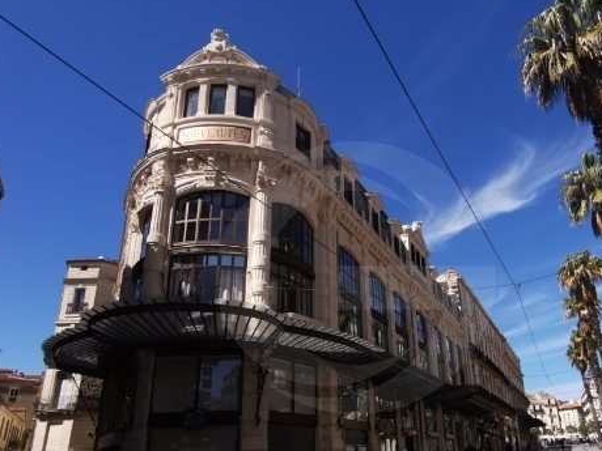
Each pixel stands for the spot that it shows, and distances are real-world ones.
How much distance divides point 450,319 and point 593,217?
75.3 feet

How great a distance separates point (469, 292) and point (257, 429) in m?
43.9

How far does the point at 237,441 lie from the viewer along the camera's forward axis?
17839 mm

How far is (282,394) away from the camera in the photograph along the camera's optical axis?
779 inches

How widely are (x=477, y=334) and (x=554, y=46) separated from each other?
45.9 m

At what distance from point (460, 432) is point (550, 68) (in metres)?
35.9

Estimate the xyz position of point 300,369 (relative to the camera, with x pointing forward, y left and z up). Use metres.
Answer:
(21.00, -0.03, -6.43)

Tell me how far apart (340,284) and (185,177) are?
9396 mm

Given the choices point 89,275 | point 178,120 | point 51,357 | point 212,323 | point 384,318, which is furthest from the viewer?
point 89,275

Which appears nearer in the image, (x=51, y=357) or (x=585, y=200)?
(x=51, y=357)

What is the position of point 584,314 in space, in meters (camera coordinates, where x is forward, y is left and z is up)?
(36.29, -22.97, -7.20)

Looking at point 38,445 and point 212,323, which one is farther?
point 38,445

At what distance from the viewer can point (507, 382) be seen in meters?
71.3

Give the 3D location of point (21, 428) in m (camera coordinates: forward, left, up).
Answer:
(51.08, 28.22, -20.97)

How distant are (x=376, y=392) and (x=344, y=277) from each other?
6.77 metres

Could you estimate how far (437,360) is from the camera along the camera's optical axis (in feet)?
127

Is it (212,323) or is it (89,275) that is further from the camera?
(89,275)

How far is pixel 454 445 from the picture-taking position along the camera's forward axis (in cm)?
3941

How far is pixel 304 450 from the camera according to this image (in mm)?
19799

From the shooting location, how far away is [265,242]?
21.2 metres

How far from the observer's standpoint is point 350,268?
2756 cm

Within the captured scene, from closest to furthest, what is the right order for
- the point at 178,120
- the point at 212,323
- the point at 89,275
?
the point at 212,323
the point at 178,120
the point at 89,275

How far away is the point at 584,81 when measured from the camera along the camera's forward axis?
51.9ft
